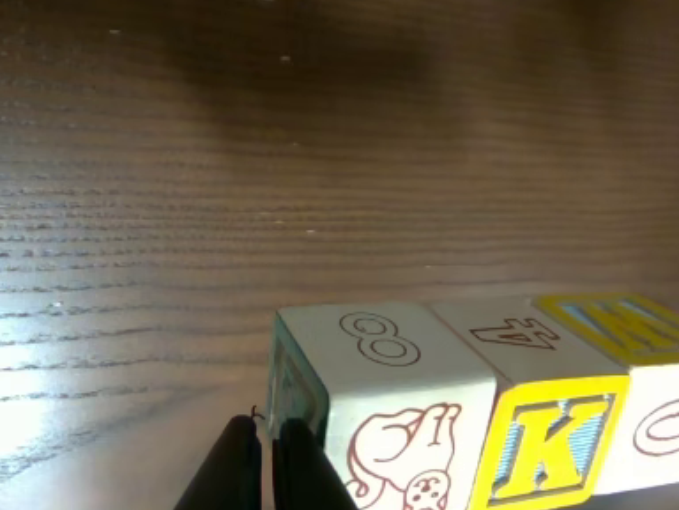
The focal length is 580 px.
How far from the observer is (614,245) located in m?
0.300

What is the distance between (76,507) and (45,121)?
5.14 inches

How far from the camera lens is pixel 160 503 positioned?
8.12 inches

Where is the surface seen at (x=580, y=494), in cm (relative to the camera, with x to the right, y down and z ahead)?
(4.5, 4.5, 11.5)

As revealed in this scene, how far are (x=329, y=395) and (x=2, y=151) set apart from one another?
109 millimetres

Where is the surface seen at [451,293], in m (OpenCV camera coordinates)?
(0.046, 0.016, 0.249)

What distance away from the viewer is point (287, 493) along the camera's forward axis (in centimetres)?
7.0

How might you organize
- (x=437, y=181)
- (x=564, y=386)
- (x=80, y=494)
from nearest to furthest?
(x=564, y=386), (x=80, y=494), (x=437, y=181)

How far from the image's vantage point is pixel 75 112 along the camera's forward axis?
14.3cm

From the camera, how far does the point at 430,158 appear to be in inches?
8.46

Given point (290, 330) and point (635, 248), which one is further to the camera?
point (635, 248)

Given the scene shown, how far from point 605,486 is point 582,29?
181mm

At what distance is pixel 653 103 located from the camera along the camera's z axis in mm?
274

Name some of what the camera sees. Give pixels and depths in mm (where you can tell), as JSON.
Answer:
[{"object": "brown animal", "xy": [393, 420], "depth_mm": 91}, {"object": "ring", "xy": [271, 425]}]

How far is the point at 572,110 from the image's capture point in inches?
9.72

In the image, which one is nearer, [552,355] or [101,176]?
[552,355]

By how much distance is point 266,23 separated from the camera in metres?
0.163

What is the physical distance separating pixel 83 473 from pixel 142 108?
122mm
